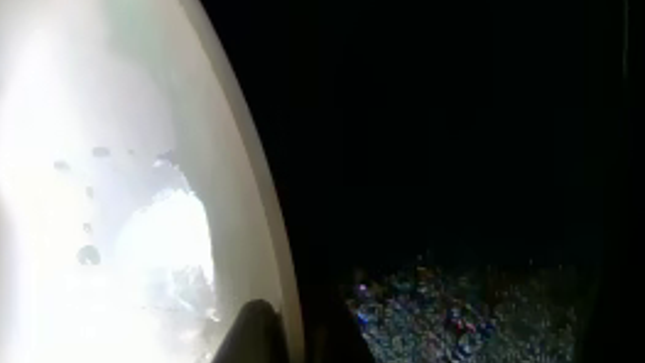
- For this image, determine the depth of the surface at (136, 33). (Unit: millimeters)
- 101 millimeters.
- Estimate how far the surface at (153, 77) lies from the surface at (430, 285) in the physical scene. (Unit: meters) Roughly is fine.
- 0.05 meters.
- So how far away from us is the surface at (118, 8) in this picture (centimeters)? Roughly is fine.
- 10 centimeters.
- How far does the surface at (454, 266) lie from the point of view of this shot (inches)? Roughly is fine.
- 4 inches.
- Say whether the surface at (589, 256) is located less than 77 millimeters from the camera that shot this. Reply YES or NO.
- NO.
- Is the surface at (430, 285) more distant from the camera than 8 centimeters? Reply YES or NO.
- YES.
